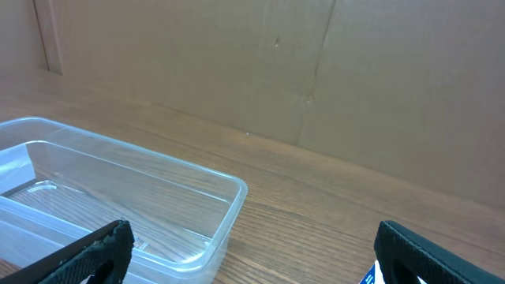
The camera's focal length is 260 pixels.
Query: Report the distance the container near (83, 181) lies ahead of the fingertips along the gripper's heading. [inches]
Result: Approx. 9.3 inches
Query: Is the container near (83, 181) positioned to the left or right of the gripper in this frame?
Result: Left
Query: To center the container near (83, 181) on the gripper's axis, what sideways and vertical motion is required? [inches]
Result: Left 9.5 inches, down 5.3 inches
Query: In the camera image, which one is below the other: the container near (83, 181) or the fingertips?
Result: The fingertips
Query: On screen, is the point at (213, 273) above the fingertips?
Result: No
